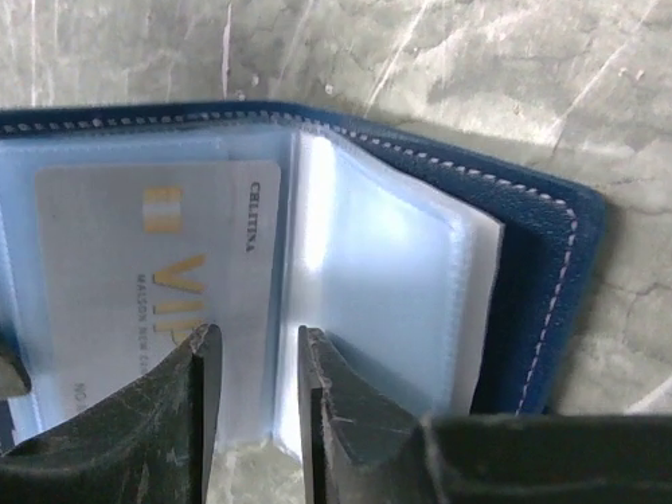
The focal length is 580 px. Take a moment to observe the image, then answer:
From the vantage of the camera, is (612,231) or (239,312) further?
(239,312)

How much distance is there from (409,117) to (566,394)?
6.1 centimetres

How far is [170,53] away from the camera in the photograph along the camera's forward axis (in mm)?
185

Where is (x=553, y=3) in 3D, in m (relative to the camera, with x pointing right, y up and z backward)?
(0.034, 0.039, -0.096)

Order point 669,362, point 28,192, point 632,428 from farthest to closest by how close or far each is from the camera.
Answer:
point 28,192 > point 669,362 > point 632,428

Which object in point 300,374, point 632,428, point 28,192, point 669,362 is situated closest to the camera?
point 632,428

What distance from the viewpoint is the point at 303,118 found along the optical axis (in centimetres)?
13.6

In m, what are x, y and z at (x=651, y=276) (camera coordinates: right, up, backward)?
(0.048, -0.004, -0.094)

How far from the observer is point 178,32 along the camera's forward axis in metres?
0.179

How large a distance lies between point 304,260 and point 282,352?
30mm

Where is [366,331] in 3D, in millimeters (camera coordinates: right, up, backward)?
(6, -17, -123)

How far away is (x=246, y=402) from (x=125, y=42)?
0.138 m

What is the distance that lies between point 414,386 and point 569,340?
2.9cm

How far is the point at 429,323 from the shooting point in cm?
10.7

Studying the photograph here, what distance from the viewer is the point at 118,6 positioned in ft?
0.673

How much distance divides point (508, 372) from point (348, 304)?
36mm

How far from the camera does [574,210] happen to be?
97 millimetres

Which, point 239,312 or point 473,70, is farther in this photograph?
point 239,312

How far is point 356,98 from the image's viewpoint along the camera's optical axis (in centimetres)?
13.1

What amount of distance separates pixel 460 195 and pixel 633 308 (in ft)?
0.110

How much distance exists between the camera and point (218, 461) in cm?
22.6

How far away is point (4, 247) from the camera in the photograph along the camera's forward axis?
0.120 metres

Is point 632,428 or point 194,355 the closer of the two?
point 632,428
